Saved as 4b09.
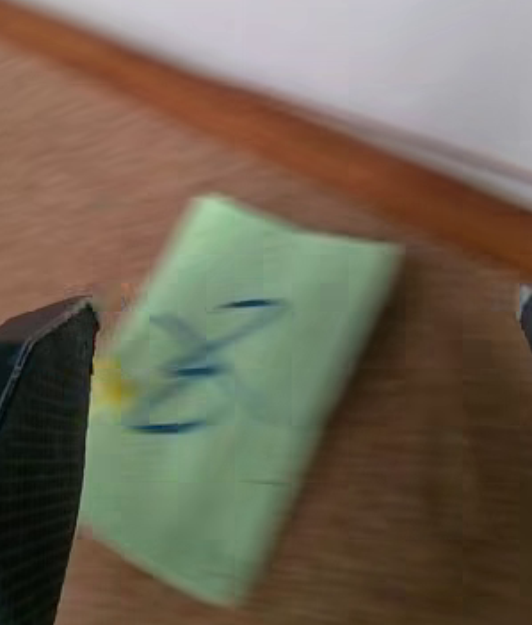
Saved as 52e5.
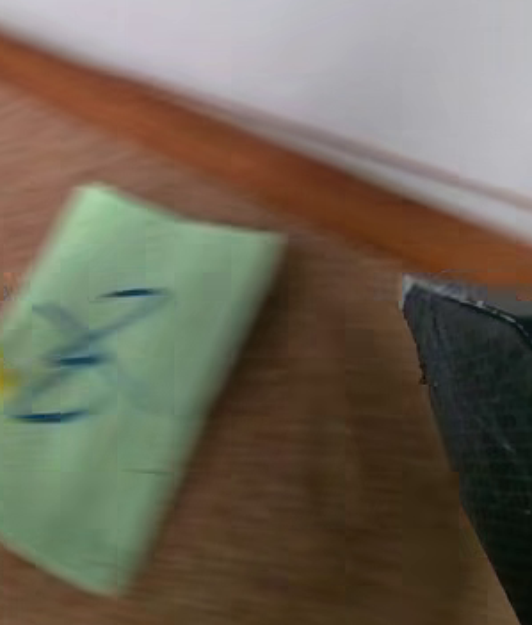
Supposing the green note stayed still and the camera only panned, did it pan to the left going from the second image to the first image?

yes

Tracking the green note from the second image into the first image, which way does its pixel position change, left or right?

right

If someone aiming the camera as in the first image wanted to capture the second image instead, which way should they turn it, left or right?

right

